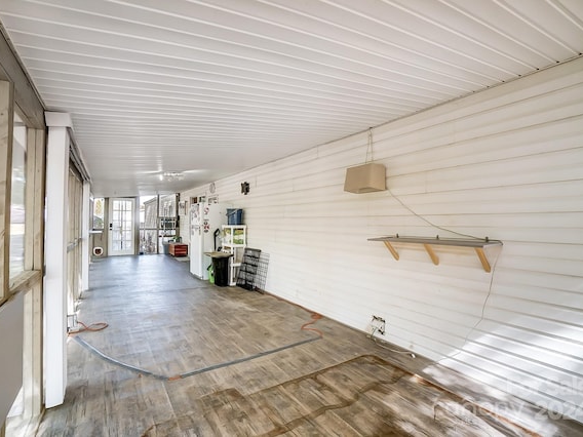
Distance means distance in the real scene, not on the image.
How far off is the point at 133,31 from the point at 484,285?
11.0ft

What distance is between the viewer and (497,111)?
262 cm

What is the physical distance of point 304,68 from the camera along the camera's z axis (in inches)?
86.5

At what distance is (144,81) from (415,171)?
2797 millimetres

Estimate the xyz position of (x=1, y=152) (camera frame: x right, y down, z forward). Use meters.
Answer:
(-1.60, -0.36, 1.54)

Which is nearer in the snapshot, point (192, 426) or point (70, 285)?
point (192, 426)

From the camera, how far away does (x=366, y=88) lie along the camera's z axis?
8.52 ft

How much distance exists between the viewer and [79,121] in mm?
3089

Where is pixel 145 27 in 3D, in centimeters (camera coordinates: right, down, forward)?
(-85, -111, 165)

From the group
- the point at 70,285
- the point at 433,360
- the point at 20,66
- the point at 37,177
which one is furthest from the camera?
the point at 70,285

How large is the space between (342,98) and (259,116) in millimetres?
941

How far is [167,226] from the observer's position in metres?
14.0

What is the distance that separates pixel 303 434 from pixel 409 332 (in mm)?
1801

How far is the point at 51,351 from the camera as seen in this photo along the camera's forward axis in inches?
93.9

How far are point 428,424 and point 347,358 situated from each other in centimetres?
109

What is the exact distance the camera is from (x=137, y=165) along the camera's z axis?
5.81 meters

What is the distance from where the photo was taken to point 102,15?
153 cm

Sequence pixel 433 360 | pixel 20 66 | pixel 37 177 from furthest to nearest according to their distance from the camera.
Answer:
pixel 433 360, pixel 37 177, pixel 20 66

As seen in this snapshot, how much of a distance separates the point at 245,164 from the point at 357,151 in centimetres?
280

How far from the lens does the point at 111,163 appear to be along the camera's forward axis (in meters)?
5.48

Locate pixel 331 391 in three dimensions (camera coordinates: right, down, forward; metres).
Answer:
(0.34, 1.51, 2.53)

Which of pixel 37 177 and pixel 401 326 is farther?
pixel 401 326

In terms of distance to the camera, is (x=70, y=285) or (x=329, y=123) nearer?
(x=329, y=123)
